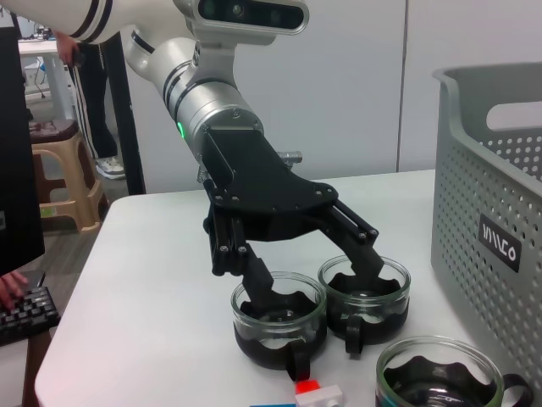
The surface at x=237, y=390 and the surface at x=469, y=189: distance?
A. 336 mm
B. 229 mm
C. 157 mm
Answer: B. 229 mm
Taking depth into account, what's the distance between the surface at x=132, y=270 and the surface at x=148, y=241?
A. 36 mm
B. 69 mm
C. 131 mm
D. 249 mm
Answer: B. 69 mm
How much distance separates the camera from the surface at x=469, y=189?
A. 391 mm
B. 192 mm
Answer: A. 391 mm
